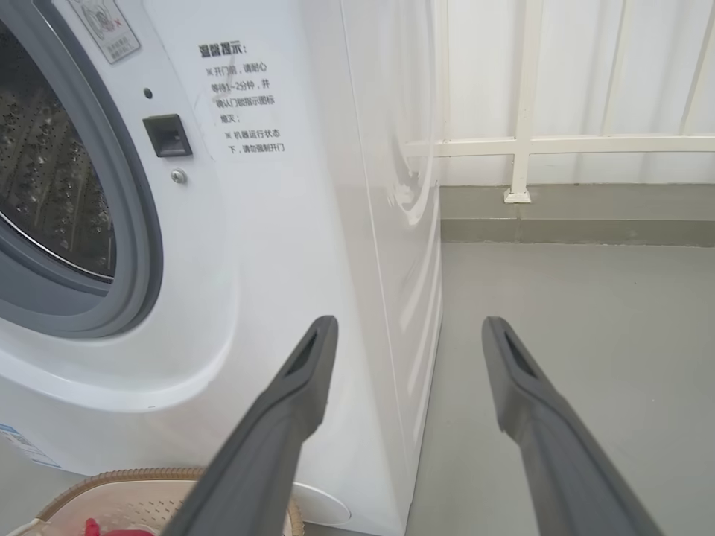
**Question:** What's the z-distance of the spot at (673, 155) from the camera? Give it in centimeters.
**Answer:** Maybe 100.4 cm.

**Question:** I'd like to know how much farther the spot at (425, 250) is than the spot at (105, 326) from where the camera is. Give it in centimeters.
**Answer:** 15.9 cm behind.

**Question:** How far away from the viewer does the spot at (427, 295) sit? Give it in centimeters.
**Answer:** It's 52.3 cm away.

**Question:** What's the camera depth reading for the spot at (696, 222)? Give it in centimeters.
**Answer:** The spot at (696, 222) sits about 84.1 cm away.

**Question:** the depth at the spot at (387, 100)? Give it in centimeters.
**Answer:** Roughly 27.2 cm from the viewpoint.

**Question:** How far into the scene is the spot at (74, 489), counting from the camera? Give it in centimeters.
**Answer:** Maybe 39.7 cm.

